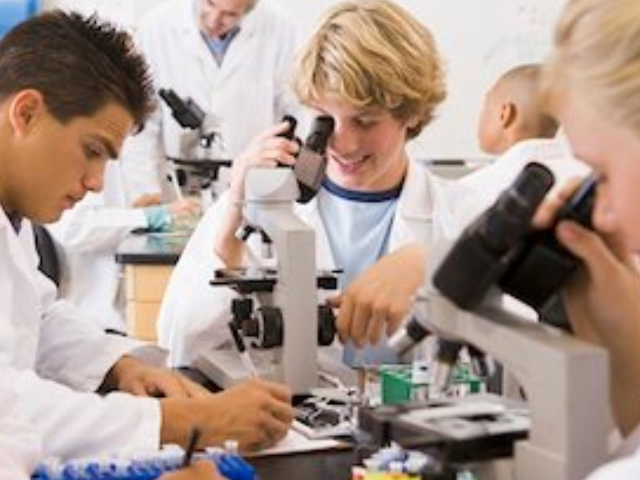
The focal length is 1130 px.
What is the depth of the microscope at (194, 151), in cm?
374.4
